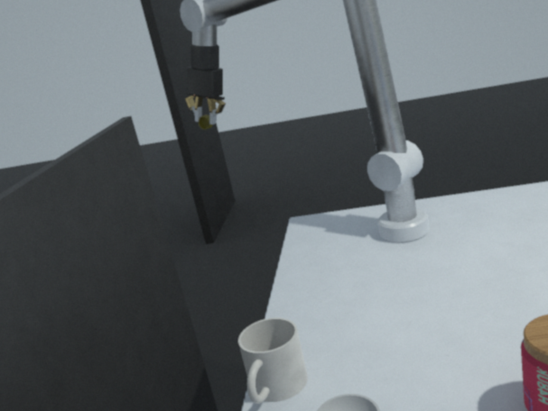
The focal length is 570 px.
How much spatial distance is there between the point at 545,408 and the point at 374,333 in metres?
0.274

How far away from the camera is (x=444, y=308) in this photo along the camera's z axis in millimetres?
844

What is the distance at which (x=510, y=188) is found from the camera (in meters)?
1.203

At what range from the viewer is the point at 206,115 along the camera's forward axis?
137.8 centimetres

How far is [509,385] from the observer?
67.1 centimetres

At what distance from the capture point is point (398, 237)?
3.500 ft

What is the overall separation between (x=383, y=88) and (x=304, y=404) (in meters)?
0.553

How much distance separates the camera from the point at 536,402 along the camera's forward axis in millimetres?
597

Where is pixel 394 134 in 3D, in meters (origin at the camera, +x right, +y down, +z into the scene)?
(0.215, -0.127, 1.019)

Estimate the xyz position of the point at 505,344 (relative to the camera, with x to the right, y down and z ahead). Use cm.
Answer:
(30.1, 18.2, 74.0)

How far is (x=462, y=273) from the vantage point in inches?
36.45

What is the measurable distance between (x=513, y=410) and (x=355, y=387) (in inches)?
7.39

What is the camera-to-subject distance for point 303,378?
74.4cm

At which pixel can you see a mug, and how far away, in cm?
(274, 365), 71.2 cm
